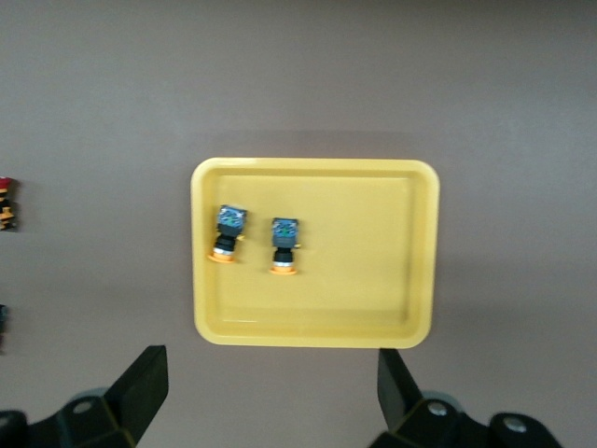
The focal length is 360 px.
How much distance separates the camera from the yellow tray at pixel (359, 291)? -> 20.9in.
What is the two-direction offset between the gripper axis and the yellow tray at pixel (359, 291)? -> 3.9in right; 3.1in down.
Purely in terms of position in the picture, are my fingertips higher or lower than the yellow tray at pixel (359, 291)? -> Lower.
